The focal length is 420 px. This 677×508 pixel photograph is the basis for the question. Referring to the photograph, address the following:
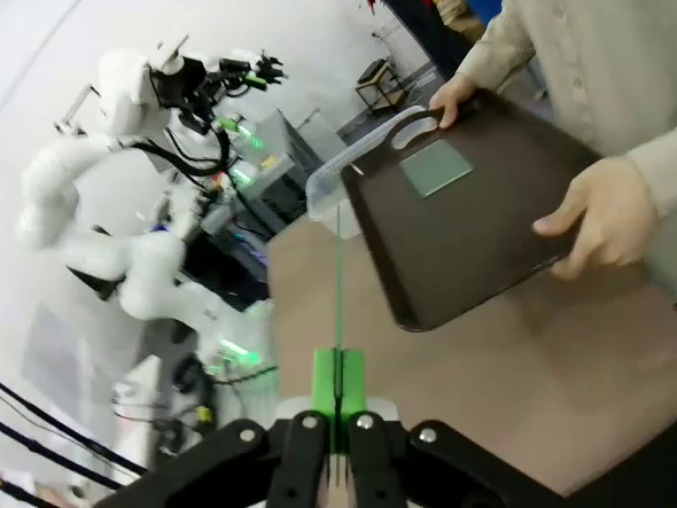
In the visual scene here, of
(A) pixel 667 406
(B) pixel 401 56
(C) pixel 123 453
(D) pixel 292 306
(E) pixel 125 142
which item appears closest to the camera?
(A) pixel 667 406

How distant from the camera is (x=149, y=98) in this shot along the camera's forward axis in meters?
0.62

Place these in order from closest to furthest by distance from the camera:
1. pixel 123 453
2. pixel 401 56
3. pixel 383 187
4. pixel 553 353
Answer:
pixel 553 353
pixel 383 187
pixel 123 453
pixel 401 56

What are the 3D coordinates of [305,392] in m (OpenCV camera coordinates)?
(-0.057, 0.242, 0.688)

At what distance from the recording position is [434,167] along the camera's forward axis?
1.914 feet

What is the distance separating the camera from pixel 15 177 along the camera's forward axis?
2661mm

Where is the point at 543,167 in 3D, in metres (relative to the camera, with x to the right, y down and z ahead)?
(0.252, -0.107, 0.457)

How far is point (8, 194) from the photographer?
252.1 cm

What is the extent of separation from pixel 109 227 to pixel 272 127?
189.0 cm

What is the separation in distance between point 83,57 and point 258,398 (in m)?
2.83

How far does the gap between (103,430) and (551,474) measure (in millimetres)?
1105

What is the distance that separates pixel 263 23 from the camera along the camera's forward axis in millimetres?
2532

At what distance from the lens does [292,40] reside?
265.1 centimetres

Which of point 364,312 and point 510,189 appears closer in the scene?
point 510,189

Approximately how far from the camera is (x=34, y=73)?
7.565 feet

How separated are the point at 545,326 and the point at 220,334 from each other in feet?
2.61

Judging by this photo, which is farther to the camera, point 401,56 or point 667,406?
point 401,56

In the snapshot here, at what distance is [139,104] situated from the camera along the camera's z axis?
62.1cm

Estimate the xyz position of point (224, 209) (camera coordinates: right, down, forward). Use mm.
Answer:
(-568, -224, 1987)

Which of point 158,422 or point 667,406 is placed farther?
point 158,422

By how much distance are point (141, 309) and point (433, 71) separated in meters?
2.86

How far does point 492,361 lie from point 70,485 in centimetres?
146.2

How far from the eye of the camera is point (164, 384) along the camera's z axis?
1235 mm
